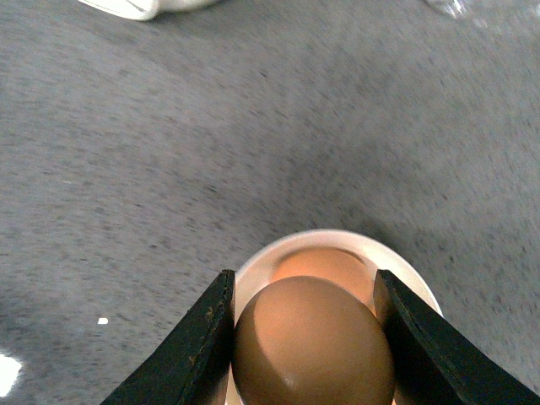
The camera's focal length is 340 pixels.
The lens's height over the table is 22 cm.
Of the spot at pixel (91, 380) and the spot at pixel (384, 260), the spot at pixel (384, 260) is higher.
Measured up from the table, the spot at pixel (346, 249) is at 4 cm.
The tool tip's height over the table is 12 cm.
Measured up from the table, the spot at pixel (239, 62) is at 0 cm.
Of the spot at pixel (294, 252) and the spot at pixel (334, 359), the spot at pixel (294, 252) is lower.
